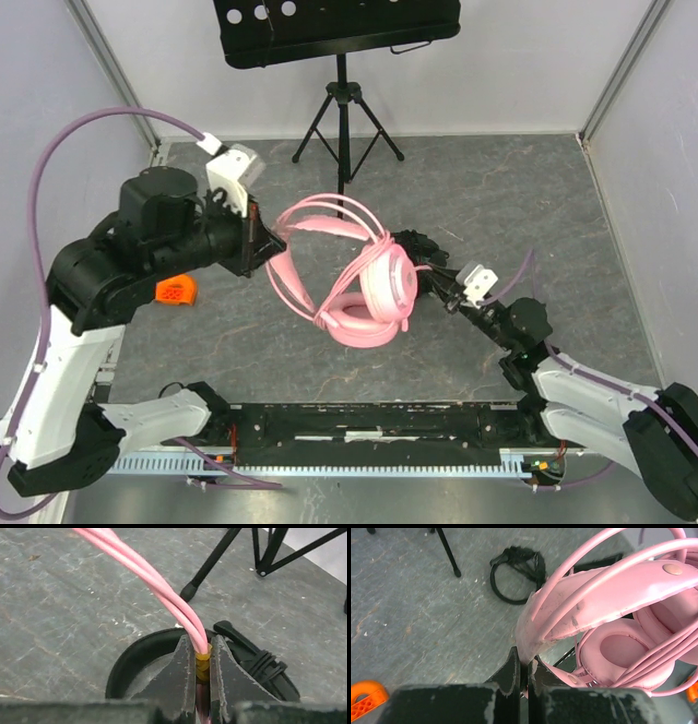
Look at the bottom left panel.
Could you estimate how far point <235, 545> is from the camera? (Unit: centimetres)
58.8 centimetres
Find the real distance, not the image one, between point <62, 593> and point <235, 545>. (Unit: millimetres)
322 millimetres
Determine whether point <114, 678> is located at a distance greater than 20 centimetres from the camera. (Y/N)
Y
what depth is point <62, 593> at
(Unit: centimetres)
41.7 centimetres
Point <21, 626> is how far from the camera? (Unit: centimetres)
37.0 centimetres
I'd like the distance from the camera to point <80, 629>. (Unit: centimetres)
38.3 centimetres
